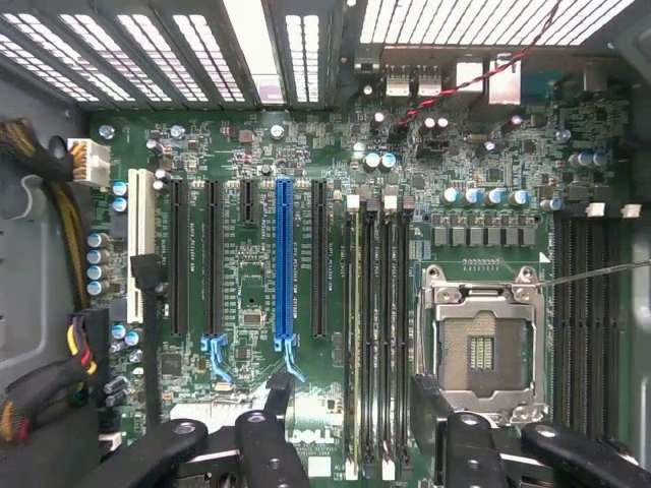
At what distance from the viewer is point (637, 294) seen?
236 millimetres

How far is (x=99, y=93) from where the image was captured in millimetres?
211

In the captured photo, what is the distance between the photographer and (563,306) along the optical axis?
23.4cm

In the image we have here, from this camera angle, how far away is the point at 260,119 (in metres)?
0.236

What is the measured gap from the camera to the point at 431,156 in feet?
0.777

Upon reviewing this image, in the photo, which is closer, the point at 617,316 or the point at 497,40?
the point at 497,40

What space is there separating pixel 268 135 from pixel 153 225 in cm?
8.5

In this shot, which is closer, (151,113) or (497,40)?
(497,40)

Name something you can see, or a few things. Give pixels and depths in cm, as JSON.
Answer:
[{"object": "motherboard", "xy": [254, 264], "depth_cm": 23.6}]

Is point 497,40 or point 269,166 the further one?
point 269,166

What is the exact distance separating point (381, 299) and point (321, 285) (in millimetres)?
36

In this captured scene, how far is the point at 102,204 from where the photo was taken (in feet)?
0.770

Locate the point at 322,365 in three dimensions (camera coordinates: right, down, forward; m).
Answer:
(-0.001, 0.069, 0.236)

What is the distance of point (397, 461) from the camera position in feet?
0.757

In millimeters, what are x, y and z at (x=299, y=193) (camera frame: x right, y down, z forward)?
(-15, -33, 236)

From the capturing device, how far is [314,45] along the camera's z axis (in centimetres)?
16.1

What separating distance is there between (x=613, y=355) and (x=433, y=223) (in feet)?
0.436

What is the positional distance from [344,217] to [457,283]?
76 millimetres
